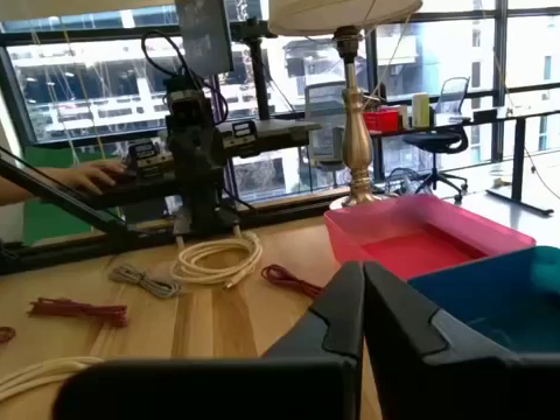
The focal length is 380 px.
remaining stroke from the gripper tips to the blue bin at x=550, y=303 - 25 cm.
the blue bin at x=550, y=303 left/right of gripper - Right.
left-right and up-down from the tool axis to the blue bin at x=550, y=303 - 22 cm to the right and 18 cm down.
